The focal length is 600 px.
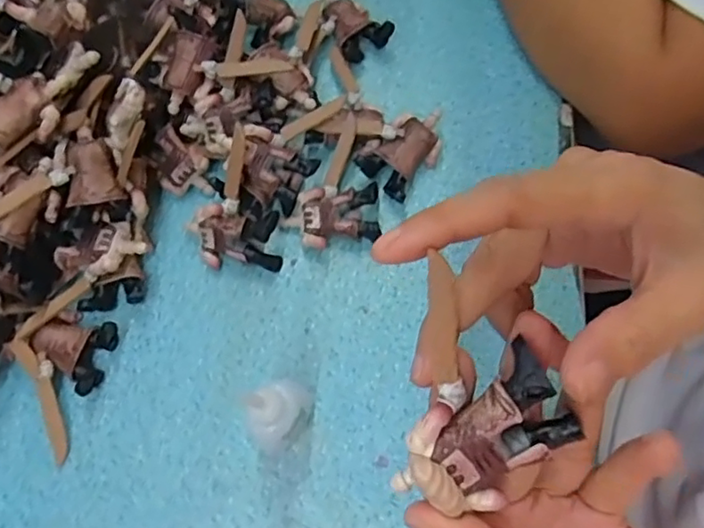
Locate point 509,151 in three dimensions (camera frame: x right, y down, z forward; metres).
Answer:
(0.098, -0.071, 0.376)

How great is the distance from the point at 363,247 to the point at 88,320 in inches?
6.45

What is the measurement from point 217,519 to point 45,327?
0.14 meters

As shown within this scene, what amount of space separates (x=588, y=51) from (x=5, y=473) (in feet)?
1.31

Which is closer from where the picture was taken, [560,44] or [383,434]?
[383,434]

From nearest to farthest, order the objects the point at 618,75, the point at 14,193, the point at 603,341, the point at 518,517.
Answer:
1. the point at 603,341
2. the point at 518,517
3. the point at 14,193
4. the point at 618,75

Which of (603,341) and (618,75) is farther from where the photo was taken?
(618,75)

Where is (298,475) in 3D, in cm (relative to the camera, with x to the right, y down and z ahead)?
(-2.8, 10.8, 32.3)

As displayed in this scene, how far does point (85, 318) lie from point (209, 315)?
71mm

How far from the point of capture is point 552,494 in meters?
0.22

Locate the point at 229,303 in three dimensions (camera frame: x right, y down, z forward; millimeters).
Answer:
(-71, 22, 352)

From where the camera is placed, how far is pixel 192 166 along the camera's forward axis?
35.4cm

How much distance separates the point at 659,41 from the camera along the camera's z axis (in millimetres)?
320

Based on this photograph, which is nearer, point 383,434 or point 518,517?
point 518,517

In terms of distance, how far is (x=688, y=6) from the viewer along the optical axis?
308 millimetres

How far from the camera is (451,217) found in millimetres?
171

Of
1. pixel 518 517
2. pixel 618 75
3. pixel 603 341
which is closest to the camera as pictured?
pixel 603 341

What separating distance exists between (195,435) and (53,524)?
82 mm

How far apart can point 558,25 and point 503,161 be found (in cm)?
8.7

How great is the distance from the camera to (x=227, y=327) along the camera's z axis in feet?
1.14

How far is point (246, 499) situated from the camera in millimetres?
320

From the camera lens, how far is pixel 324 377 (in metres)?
0.34

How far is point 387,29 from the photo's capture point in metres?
0.39
